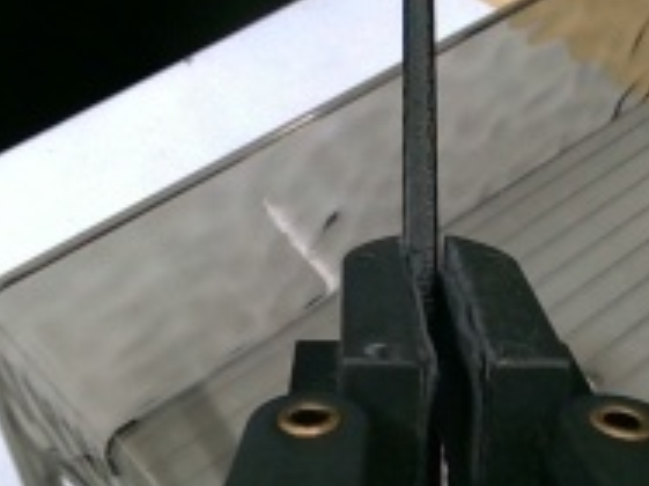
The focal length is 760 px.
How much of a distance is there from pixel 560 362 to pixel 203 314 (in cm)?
16.2

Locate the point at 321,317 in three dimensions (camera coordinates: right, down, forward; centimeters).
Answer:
(-0.1, 2.4, 24.7)

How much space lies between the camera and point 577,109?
0.267 metres

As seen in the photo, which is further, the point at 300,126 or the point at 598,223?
the point at 598,223

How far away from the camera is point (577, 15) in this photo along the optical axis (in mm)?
236

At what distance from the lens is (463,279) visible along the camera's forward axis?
3.56 inches

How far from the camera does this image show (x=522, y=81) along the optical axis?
240 mm

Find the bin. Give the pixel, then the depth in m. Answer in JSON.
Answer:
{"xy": [137, 348], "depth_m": 0.217}

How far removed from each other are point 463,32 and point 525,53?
31 millimetres

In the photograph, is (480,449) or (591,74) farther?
(591,74)

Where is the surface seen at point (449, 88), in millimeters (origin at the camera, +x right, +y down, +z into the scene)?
(37, -46, 224)

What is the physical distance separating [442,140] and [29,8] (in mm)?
761

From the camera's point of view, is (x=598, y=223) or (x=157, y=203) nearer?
(x=157, y=203)

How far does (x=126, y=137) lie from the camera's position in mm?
321

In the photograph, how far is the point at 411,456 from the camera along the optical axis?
0.244ft

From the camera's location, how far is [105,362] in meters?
0.212

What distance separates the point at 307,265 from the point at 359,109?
0.179 ft

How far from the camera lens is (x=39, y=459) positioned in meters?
0.154
